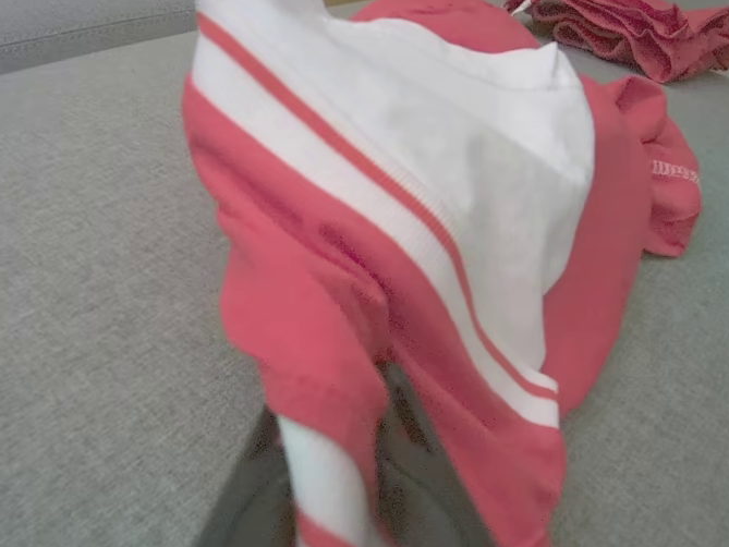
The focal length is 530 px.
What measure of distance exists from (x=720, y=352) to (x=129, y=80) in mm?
291

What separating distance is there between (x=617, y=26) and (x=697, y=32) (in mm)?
70

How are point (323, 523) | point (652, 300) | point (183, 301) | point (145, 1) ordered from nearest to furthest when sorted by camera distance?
point (323, 523)
point (183, 301)
point (652, 300)
point (145, 1)

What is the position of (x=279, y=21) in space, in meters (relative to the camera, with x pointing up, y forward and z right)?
(0.054, 0.119, -0.018)

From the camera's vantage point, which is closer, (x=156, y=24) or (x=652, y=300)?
(x=652, y=300)

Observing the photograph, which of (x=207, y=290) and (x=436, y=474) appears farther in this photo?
(x=207, y=290)

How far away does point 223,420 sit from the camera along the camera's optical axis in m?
0.130

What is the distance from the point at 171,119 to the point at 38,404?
154 millimetres

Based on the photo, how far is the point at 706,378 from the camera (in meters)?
0.181

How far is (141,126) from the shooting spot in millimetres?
233

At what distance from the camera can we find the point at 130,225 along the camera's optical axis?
0.179m

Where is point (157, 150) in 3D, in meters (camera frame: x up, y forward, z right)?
(0.049, 0.218, -0.084)

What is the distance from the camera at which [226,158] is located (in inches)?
4.14

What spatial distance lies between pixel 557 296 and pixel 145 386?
115 millimetres

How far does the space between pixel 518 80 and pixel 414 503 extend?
0.476 feet

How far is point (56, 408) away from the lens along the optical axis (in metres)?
0.124

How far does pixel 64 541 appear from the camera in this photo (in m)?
0.102

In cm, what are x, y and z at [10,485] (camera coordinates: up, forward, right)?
(-4.6, 10.8, -7.8)

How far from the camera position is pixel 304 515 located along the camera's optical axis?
0.069 m

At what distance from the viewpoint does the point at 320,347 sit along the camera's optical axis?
81 millimetres

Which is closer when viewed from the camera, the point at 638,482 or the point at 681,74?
the point at 638,482

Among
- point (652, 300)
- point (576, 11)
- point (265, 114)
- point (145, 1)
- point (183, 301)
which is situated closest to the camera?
point (265, 114)

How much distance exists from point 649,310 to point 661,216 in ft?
0.154
